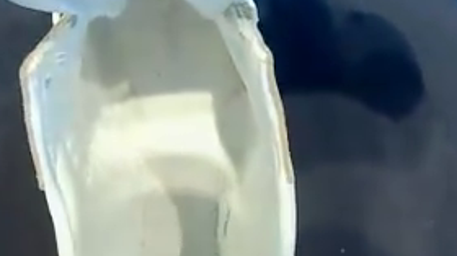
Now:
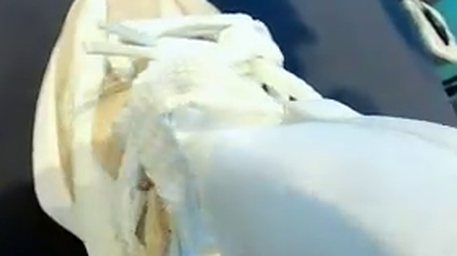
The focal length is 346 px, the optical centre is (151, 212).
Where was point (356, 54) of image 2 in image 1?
out of view
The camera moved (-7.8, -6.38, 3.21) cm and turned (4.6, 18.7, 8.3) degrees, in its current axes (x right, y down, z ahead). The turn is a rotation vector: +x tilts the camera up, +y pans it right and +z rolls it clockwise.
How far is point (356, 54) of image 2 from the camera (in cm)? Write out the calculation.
Same point in image 1: out of view, so can't triangulate
Depth ≈ 25.1 cm
